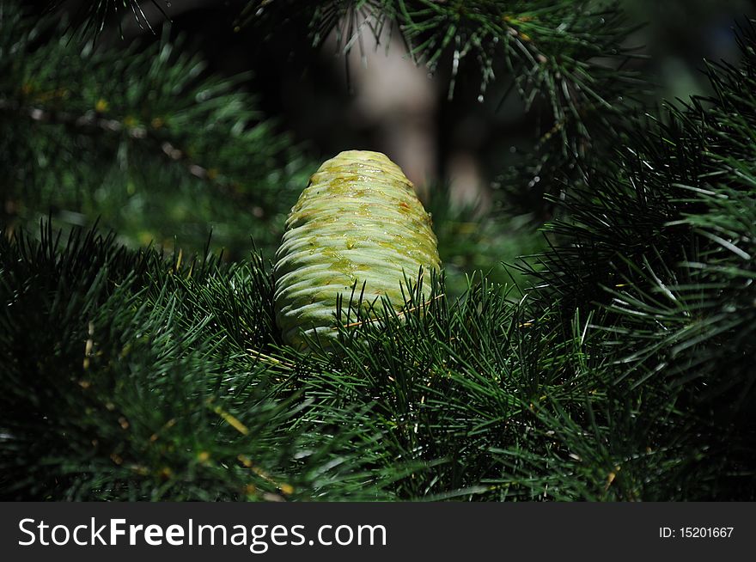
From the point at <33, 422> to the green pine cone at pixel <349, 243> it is 129 millimeters.
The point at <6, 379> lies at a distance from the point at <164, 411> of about 49 millimeters.
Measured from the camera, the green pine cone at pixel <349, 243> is 393 millimeters away.
